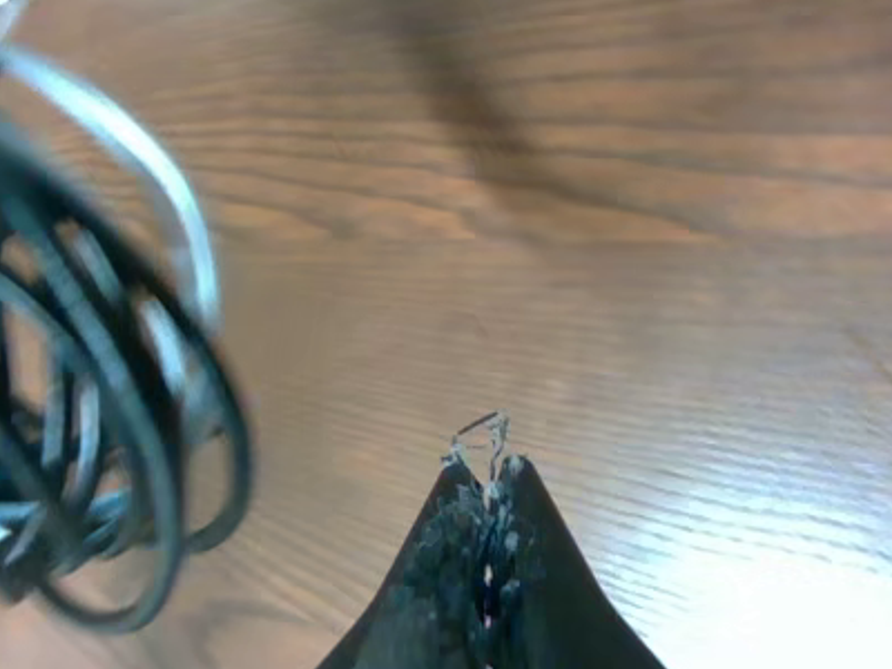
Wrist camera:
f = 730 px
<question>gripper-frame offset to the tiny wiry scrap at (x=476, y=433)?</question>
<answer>Right 0.2 cm, then down 10.8 cm, then forward 16.5 cm</answer>
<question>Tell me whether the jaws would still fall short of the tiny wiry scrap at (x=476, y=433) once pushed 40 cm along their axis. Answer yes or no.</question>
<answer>No</answer>
